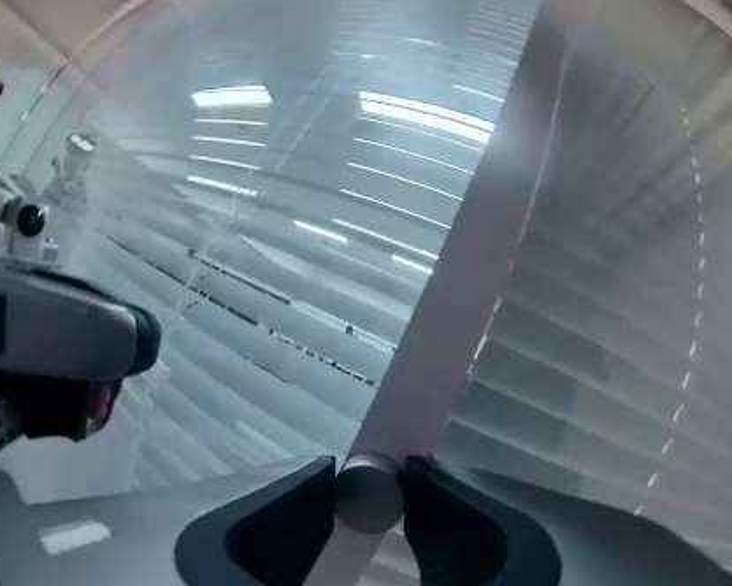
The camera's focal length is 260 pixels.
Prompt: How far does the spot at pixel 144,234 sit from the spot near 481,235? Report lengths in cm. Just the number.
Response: 30.3

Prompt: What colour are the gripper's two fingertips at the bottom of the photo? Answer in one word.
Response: Black

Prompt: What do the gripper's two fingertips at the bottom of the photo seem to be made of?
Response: They seem to be made of rubber or plastic.

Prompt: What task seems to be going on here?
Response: The gripper seems to be holding a rod in front of some blinds, perhaps to adjust them.

